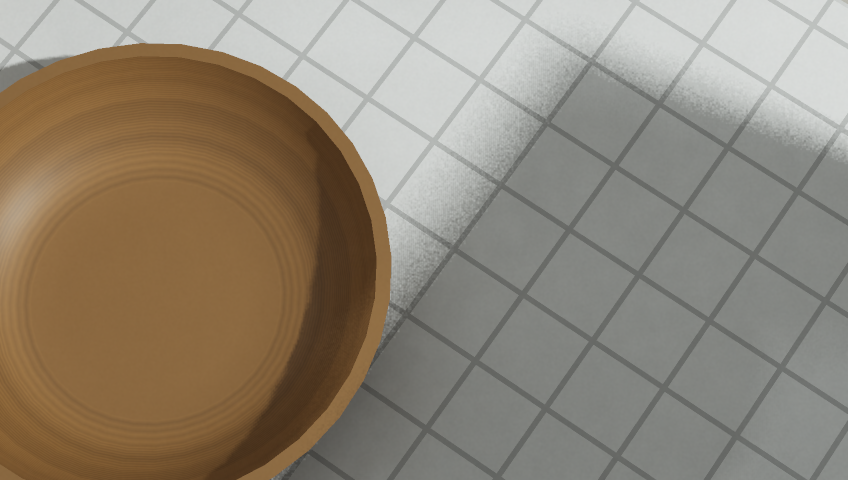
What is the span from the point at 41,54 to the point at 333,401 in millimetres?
111

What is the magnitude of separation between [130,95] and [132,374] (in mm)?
59

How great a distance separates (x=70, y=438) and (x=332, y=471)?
54mm

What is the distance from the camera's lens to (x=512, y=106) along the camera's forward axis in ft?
1.36

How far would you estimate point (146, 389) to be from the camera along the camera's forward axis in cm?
39.1

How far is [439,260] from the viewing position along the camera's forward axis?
404mm

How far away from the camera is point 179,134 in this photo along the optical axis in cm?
40.5

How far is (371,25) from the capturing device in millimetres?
421

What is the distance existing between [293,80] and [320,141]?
1.21 inches

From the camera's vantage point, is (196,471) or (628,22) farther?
(628,22)

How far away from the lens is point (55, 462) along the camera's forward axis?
37.8 centimetres

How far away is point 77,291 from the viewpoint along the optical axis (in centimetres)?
39.8

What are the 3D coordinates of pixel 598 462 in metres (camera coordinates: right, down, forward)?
(0.036, 0.046, 0.389)

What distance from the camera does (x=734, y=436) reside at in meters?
0.39

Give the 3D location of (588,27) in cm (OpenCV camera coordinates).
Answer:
(3.7, -4.7, 42.1)

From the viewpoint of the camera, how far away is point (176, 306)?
1.301 feet

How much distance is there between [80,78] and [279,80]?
0.138 feet

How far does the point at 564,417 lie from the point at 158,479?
0.08m

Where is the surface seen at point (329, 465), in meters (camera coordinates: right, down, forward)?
(-0.019, 0.047, 0.390)

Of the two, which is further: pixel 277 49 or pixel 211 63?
pixel 277 49
